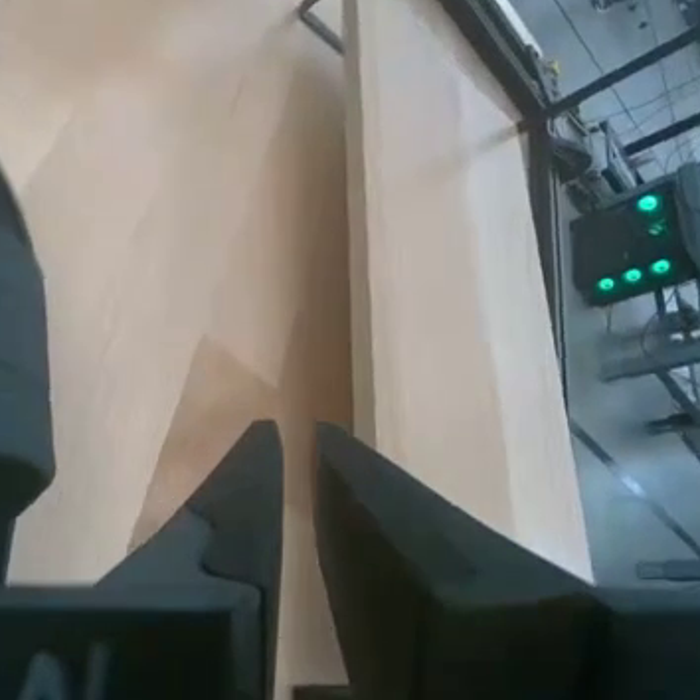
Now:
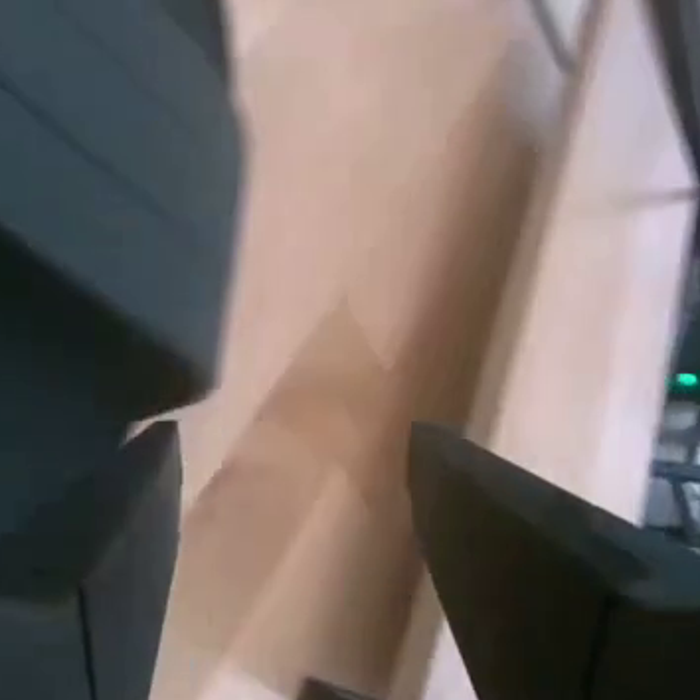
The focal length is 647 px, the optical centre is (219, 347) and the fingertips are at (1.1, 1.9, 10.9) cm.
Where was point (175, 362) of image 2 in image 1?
[21, 469]
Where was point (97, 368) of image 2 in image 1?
out of view
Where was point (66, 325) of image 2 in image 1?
out of view
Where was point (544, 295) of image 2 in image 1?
[389, 274]
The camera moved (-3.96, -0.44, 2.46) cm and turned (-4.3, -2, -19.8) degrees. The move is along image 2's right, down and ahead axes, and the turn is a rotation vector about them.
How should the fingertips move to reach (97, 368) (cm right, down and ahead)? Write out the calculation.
Same point in image 1: out of view, so can't triangulate
Estimated depth ≈ 12.9 cm
Right of the camera = (x − centre x) × depth ÷ focal length = (97 − 219) × 12.9 ÷ 647 = -2.4 cm
Down from the camera = (y − centre y) × depth ÷ focal length = (368 − 347) × 12.9 ÷ 647 = 0.4 cm
From the fingertips = (right, down, depth) − fingertips = (-2.4, 0.4, 12.9) − (1.1, 1.9, 10.9) = (-3.5, -1.5, 2.0) cm
Between the fingers? no
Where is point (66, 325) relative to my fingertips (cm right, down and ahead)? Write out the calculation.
Same point in image 1: out of view, so can't triangulate
Estimated depth ≈ 11.9 cm
Right of the camera = (x − centre x) × depth ÷ focal length = (66 − 219) × 11.9 ÷ 647 = -2.8 cm
Down from the camera = (y − centre y) × depth ÷ focal length = (325 − 347) × 11.9 ÷ 647 = -0.4 cm
From the fingertips = (right, down, depth) − fingertips = (-2.8, -0.4, 11.9) − (1.1, 1.9, 10.9) = (-3.9, -2.3, 1.0) cm
Between the fingers? no
